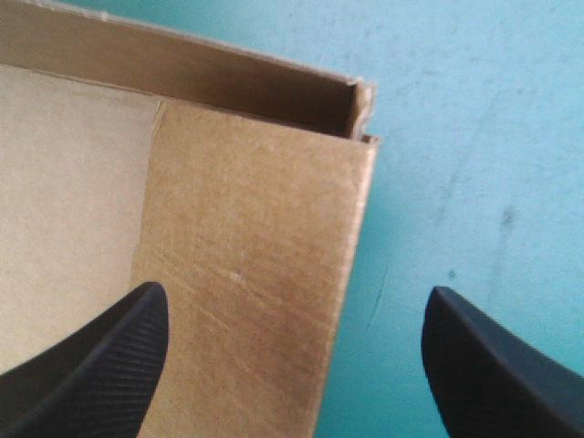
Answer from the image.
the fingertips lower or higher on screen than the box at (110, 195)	Lower.
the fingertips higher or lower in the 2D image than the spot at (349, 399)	Higher.
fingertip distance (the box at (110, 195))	14.7 centimetres.
